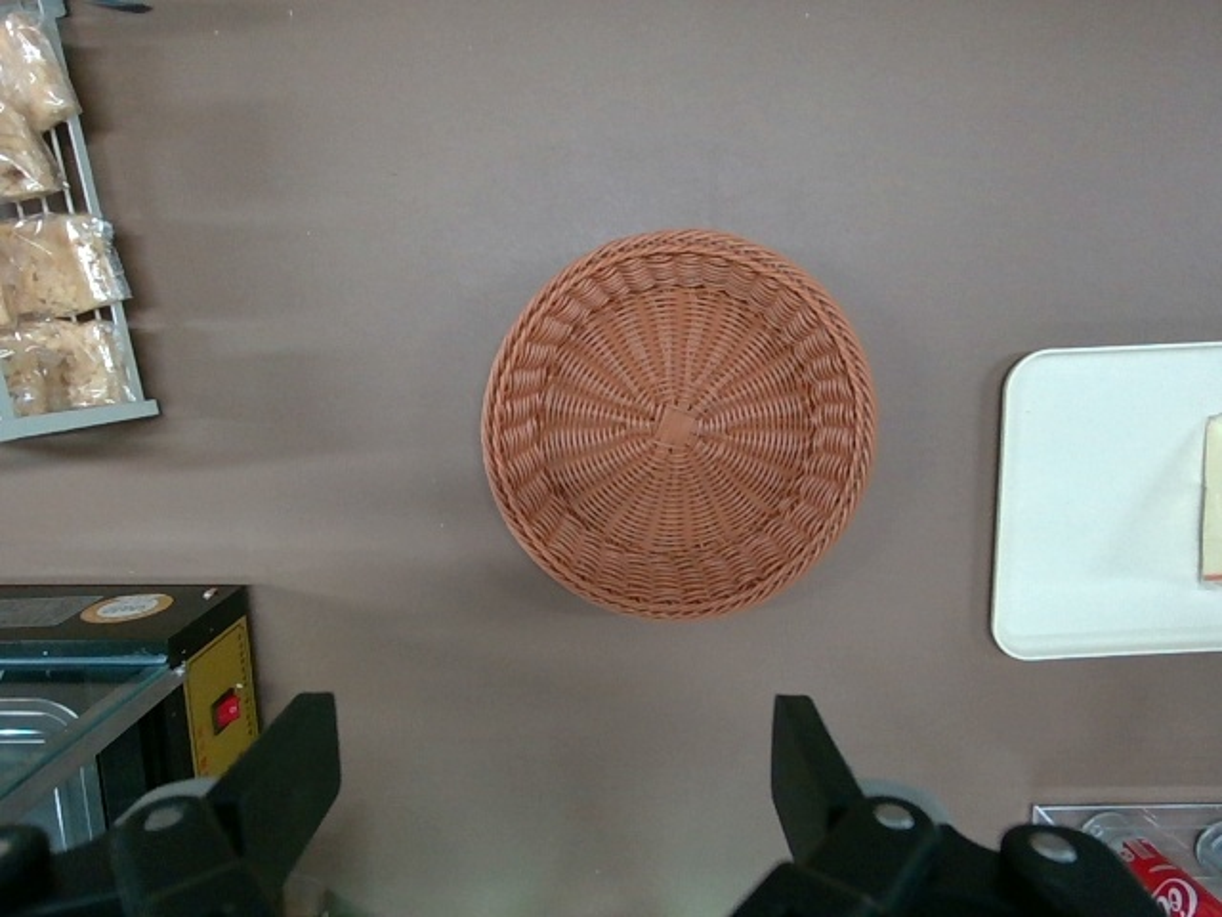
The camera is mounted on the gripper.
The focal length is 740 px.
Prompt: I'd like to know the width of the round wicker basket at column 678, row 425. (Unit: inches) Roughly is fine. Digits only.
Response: 11

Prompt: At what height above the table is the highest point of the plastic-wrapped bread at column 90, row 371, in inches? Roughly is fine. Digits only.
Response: 2

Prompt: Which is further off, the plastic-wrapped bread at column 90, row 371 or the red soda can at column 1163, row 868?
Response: red soda can

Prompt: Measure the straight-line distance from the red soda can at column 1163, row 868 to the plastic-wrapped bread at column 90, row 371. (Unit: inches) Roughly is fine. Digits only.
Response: 38

